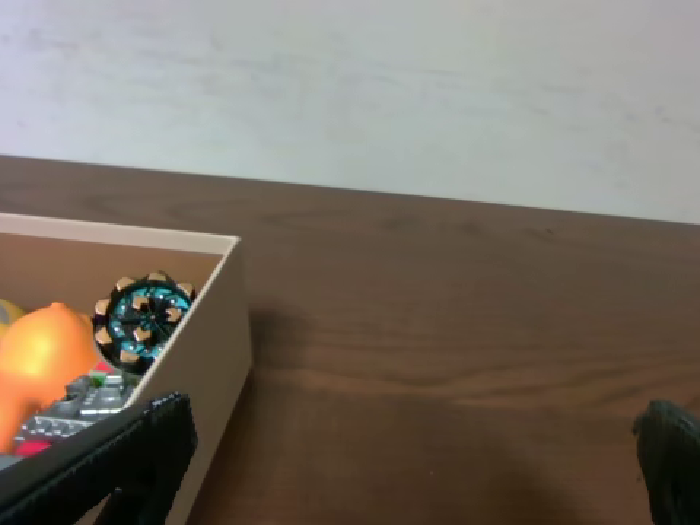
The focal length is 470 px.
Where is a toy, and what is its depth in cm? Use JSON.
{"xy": [140, 314], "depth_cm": 22.3}
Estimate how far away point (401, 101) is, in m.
0.55
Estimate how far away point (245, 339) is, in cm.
30.5
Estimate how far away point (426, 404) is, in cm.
31.3
